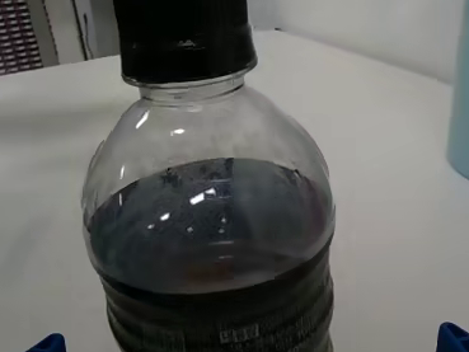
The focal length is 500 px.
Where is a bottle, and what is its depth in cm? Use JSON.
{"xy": [209, 233], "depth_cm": 11.1}
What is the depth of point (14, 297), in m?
0.301
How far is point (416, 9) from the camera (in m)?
0.628
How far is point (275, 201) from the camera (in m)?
0.116
